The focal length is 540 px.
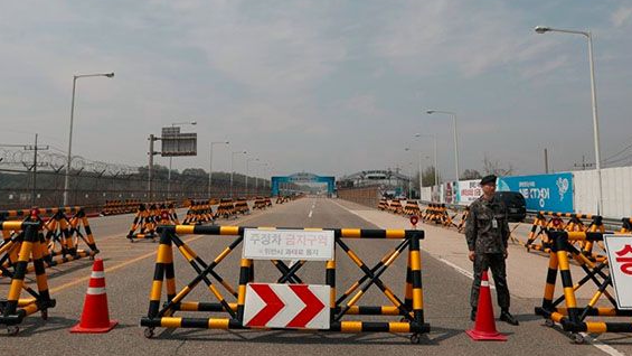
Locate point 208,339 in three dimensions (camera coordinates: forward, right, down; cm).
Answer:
(591, -114, 172)

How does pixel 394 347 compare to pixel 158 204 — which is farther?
pixel 158 204

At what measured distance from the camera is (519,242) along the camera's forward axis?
1806cm

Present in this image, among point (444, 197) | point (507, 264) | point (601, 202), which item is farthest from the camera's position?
point (444, 197)

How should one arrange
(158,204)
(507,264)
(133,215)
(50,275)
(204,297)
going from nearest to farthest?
(204,297)
(50,275)
(507,264)
(158,204)
(133,215)

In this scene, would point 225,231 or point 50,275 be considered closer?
point 225,231

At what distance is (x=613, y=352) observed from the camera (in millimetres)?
5599

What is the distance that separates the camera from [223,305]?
637cm

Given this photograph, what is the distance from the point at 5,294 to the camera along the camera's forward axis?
27.4 feet

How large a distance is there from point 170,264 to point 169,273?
0.11 m

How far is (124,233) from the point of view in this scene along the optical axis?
20.2 m

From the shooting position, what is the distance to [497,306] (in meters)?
7.77

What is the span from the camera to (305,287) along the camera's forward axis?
605 centimetres

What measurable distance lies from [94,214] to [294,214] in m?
13.4

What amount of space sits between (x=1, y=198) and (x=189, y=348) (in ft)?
79.9

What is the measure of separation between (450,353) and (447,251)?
33.1 ft

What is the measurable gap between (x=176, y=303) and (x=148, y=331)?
18.9 inches

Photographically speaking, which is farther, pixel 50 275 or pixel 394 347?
pixel 50 275

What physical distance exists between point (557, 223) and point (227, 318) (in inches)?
421

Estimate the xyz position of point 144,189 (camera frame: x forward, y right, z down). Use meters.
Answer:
(49.06, -15.33, 1.03)

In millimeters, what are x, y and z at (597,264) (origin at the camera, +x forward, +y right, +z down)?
(7369, 3806, 1167)

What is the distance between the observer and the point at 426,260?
13.2 metres

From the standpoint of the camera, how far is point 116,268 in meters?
11.1
